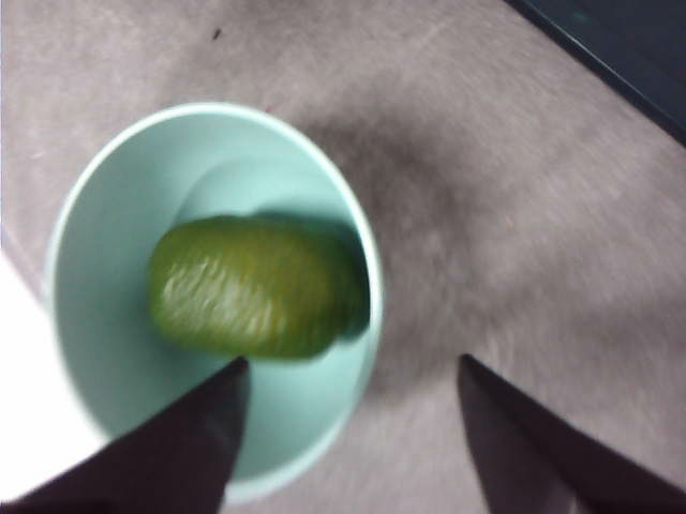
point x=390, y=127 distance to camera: 190 millimeters
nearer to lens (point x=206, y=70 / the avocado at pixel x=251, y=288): the avocado at pixel x=251, y=288
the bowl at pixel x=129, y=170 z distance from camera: 169 millimeters
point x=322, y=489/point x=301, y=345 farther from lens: point x=322, y=489
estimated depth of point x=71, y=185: 240 millimeters
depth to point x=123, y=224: 180 millimeters
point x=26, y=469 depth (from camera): 245 millimeters
